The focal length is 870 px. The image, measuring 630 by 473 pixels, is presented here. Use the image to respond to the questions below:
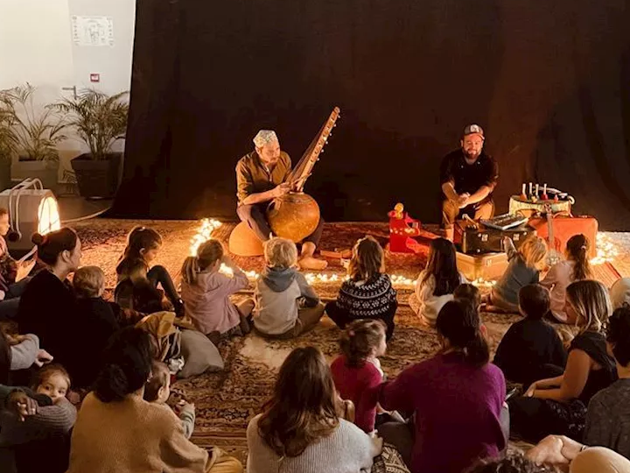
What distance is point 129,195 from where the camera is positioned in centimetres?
798

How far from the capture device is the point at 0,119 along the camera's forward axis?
8.38 meters

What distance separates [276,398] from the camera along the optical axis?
270cm

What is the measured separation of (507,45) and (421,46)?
30.0 inches

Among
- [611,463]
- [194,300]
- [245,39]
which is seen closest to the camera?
[611,463]

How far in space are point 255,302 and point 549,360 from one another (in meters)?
1.90

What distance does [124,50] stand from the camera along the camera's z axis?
27.0ft

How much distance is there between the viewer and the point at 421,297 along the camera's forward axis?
16.9ft

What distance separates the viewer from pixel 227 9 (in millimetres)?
7697

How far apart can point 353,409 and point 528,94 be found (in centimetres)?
502

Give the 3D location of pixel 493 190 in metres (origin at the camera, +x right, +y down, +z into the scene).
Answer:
(1.47, -0.38, 7.12)

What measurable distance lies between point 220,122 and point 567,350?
14.6ft

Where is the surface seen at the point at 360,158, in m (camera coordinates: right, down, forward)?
(0.41, -0.71, 7.97)

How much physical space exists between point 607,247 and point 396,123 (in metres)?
2.18

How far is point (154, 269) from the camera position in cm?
508

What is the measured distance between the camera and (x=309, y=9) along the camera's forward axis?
25.2ft

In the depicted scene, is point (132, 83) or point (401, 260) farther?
point (132, 83)

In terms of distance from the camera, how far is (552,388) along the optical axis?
3690mm

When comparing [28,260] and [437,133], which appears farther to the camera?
[437,133]

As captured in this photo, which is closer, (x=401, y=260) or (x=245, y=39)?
(x=401, y=260)

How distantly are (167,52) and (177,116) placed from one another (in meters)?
0.56

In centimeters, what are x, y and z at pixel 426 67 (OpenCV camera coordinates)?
(99, -150, 773)

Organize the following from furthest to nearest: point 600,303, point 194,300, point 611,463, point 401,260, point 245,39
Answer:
point 245,39, point 401,260, point 194,300, point 600,303, point 611,463
